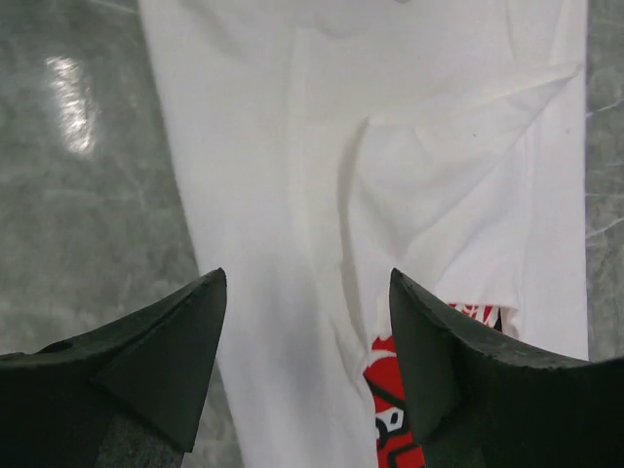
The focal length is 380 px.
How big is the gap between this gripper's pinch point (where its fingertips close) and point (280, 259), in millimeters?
103

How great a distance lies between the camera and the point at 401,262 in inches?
10.73

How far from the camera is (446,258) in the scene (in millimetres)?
277

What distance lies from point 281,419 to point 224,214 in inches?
5.94

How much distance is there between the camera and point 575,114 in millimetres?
294

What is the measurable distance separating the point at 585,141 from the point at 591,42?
74 mm

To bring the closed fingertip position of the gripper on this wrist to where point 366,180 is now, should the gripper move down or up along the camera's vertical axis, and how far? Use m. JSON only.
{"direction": "up", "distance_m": 0.053}

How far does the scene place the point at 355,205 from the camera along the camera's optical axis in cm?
25.8

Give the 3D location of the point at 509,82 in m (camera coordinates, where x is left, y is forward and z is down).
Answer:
(-0.137, 0.274, -0.108)

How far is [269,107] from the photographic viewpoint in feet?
0.765

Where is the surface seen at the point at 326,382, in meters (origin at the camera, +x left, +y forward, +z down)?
(-0.005, 0.274, 0.108)

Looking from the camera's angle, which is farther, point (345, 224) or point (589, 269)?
point (589, 269)

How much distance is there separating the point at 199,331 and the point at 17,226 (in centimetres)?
16.5

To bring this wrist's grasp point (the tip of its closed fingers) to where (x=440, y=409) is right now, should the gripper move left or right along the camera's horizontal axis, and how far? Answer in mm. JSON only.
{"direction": "right", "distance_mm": 32}

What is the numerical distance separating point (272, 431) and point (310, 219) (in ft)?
0.500

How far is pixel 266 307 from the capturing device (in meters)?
0.254

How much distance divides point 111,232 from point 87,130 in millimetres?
59

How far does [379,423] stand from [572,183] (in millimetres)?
243

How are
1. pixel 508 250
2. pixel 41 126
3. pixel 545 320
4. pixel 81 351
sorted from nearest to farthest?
pixel 81 351, pixel 41 126, pixel 508 250, pixel 545 320

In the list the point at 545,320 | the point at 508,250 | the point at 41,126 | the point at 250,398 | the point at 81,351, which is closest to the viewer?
the point at 81,351

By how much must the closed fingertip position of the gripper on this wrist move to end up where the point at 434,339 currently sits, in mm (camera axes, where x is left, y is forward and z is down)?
(-32, -61, 6)

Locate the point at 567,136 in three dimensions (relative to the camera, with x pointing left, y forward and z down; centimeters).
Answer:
(-19.3, 29.5, -7.5)

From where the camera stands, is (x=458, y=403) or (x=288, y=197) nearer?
(x=458, y=403)

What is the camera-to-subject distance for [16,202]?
0.682 feet

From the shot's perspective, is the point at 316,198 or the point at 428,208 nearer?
the point at 316,198

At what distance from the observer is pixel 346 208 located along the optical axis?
0.844ft

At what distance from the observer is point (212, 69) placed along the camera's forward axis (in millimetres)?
222
